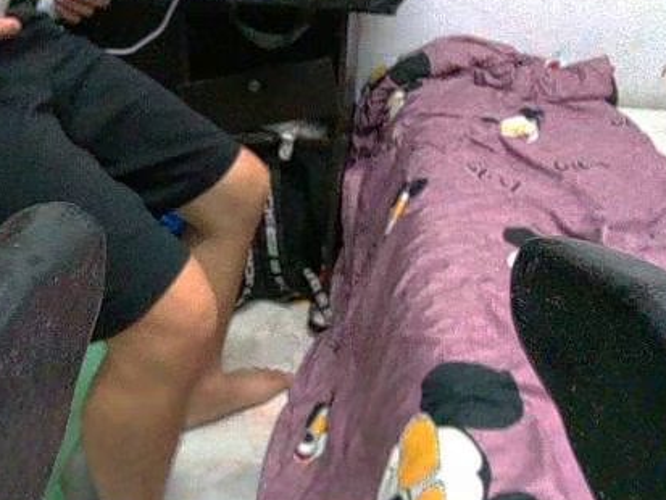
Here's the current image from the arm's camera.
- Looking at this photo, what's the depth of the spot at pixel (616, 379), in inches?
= 3
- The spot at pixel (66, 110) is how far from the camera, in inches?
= 30
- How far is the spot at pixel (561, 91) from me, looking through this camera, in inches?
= 55
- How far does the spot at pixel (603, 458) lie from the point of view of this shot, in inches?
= 3
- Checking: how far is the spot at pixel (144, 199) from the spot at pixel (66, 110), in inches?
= 6
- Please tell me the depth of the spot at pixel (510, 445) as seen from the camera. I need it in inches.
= 24
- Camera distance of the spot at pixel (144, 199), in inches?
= 34
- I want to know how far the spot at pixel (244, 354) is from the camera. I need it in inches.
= 52
